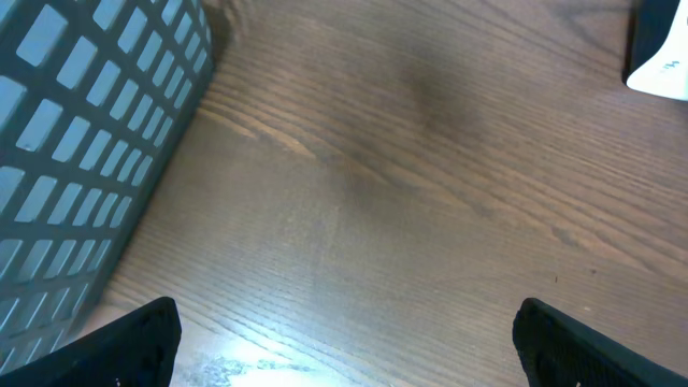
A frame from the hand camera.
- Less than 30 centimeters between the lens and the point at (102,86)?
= Yes
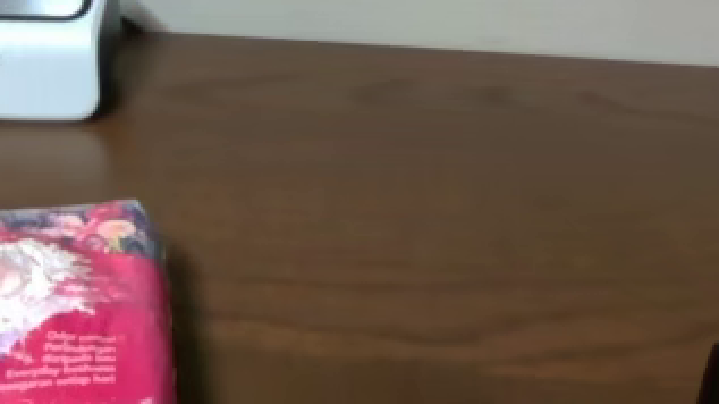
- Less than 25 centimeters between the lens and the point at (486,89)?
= No
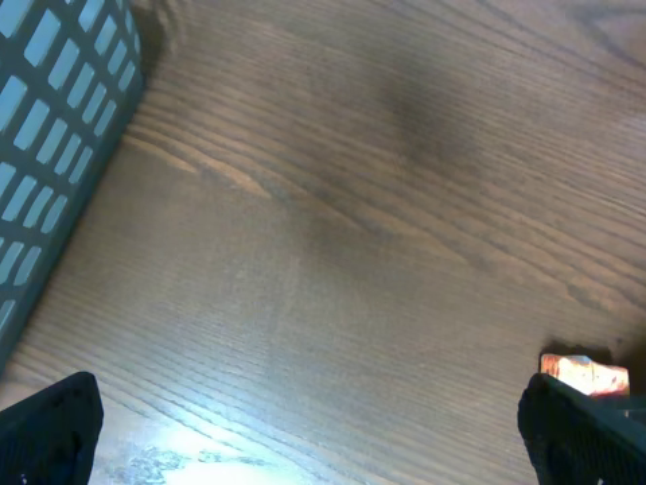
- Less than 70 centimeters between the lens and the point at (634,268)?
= Yes
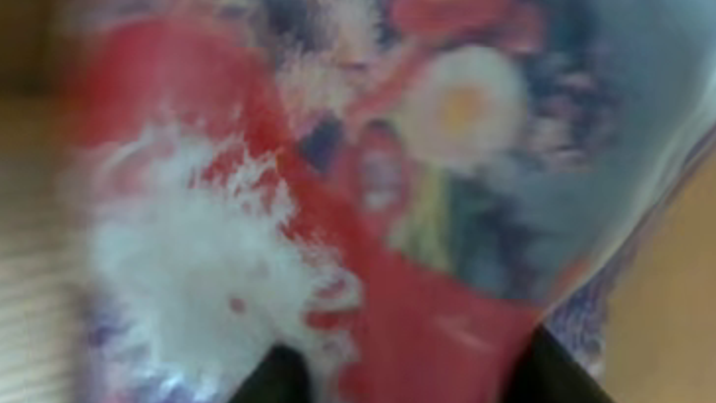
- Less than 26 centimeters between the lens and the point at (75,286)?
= Yes
